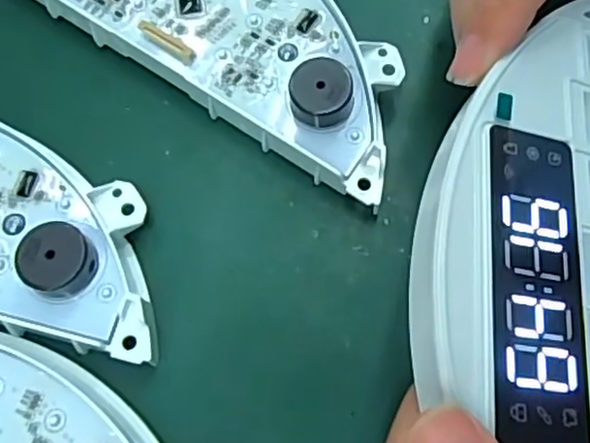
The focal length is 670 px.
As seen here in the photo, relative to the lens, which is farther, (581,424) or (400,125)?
(400,125)

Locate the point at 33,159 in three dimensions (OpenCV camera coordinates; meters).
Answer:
(-0.088, -0.021, 0.229)

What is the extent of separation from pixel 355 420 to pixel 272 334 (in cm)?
3.6

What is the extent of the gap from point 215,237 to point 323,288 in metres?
0.040

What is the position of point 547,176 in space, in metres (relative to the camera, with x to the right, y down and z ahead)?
(0.059, -0.011, 0.155)

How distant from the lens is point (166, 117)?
24.2 centimetres

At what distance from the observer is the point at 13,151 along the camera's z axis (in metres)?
0.229

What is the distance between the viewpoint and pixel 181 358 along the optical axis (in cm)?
21.9

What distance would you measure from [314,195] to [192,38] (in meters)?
0.071

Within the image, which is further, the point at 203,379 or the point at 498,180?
the point at 203,379

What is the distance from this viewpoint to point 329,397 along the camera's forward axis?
0.701ft

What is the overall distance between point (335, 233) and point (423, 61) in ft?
0.246

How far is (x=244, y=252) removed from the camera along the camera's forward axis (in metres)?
0.227

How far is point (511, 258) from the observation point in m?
0.146

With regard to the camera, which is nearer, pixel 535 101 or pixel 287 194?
pixel 535 101

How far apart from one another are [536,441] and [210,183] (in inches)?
5.35

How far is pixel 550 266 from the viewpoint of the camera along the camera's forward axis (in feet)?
0.488

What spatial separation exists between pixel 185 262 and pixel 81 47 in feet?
0.315

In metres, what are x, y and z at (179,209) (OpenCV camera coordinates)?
(-0.039, -0.004, 0.230)

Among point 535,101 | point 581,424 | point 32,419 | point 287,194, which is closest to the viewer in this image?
point 581,424

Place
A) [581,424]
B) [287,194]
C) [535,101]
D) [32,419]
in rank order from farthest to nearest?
[287,194] > [32,419] > [535,101] > [581,424]

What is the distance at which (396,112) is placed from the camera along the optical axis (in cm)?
24.2

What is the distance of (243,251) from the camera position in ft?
0.744
